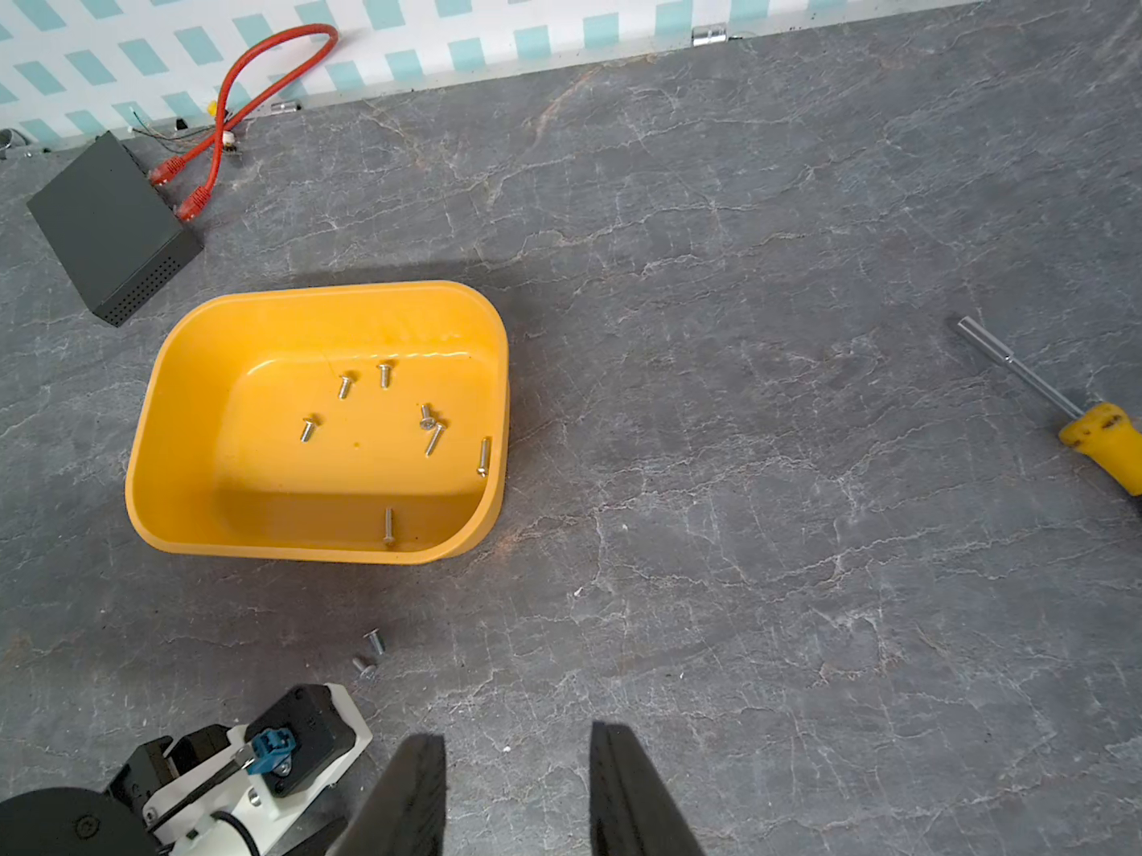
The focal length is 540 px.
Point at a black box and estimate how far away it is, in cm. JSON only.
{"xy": [112, 229], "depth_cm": 46.7}
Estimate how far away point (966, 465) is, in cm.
31.3
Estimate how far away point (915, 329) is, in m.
0.338
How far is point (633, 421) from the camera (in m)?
0.358
